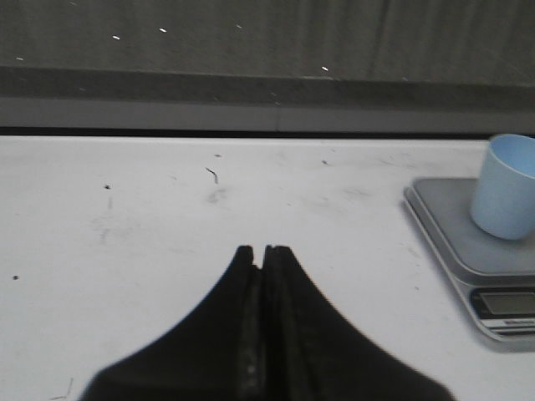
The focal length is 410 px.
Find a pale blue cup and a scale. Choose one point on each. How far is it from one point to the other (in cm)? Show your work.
Pale blue cup: at (502, 210), depth ≈ 39.2 cm
Scale: at (489, 269), depth ≈ 38.1 cm
Difference in the image plane ≈ 5.6 cm
Depth difference = 39.2 − 38.1 = 1.1 cm
Total distance = √(difference in the image plane² + depth difference²) = √(5.6² + 1.1²) = 5.7 cm
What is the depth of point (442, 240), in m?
0.410
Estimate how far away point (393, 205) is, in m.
0.504
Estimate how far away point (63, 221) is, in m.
0.434
